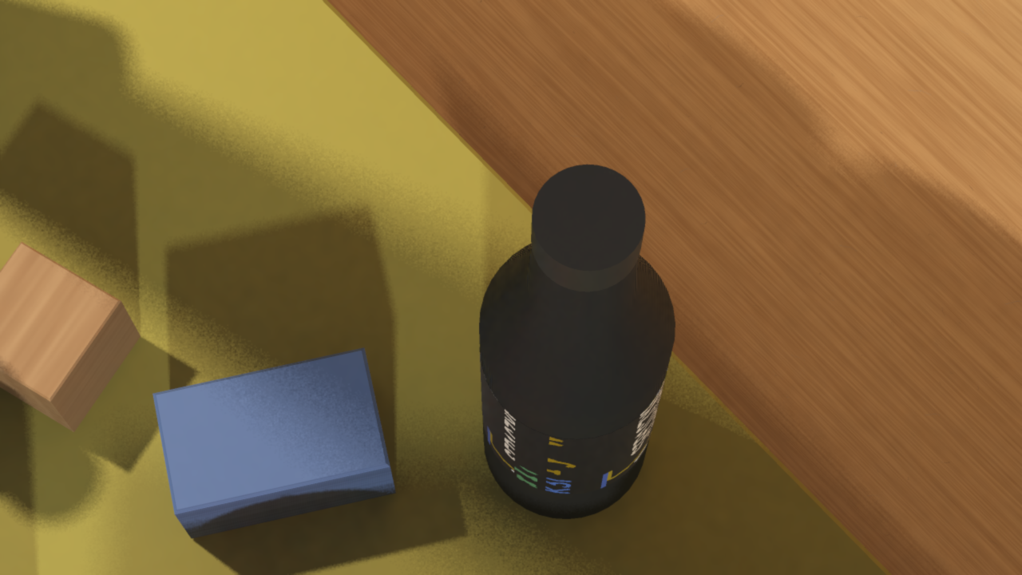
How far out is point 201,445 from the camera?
724 mm

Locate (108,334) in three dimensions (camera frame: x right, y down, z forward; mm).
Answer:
(-144, 17, 746)

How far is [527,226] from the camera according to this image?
2.609 ft

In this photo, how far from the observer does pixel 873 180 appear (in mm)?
899

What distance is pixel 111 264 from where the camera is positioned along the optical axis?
79.0 cm

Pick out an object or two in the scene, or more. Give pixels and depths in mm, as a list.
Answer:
- bottle [574, 349]: 601 mm

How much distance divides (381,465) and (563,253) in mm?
198

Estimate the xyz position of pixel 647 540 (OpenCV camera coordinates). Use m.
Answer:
(0.049, 0.091, 0.757)

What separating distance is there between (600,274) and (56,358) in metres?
0.26

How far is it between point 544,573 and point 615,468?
0.227 ft

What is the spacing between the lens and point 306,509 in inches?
29.63

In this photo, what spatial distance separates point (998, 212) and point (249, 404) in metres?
0.31

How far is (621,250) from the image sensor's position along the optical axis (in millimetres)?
547

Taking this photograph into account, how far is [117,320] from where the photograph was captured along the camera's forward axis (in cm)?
74.8

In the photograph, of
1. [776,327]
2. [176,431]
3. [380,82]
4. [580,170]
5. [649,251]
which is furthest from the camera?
[649,251]

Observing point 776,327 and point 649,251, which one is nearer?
point 776,327

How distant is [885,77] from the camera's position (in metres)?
0.82

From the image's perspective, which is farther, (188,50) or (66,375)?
(188,50)
